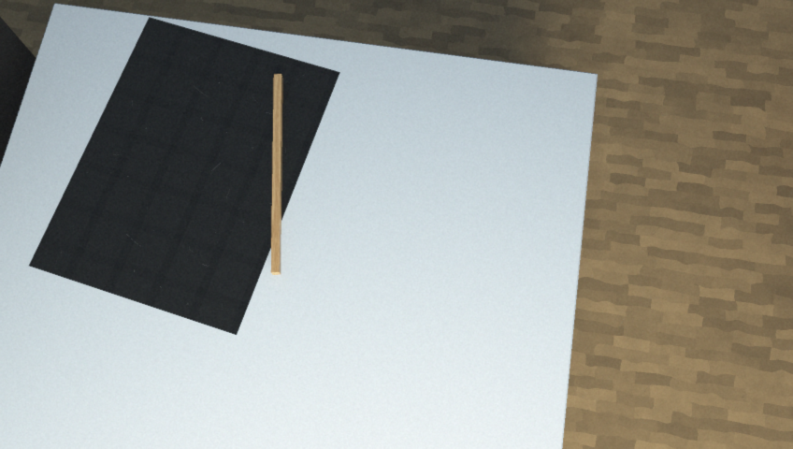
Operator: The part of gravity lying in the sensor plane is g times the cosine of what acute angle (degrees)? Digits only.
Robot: 72
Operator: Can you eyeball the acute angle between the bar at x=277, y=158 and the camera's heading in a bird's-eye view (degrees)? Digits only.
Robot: 2
